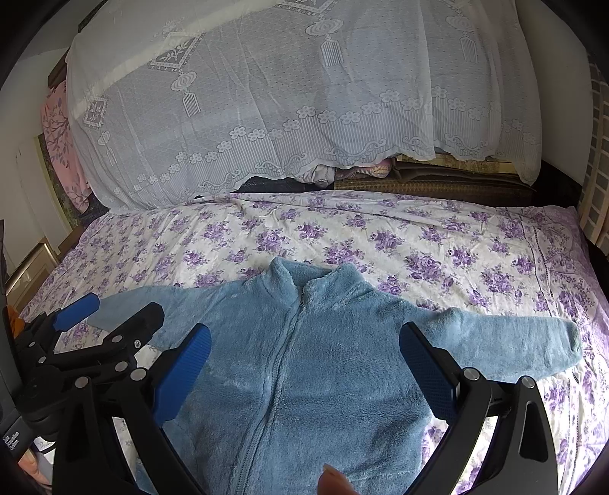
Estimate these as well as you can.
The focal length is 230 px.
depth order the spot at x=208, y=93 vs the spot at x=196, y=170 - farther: the spot at x=196, y=170
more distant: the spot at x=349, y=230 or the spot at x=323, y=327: the spot at x=349, y=230
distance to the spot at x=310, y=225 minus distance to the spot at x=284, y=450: 312 millimetres
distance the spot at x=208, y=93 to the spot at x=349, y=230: 581 millimetres
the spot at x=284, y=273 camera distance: 368 millimetres
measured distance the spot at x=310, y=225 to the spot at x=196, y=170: 483 millimetres
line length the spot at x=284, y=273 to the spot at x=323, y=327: 106 millimetres
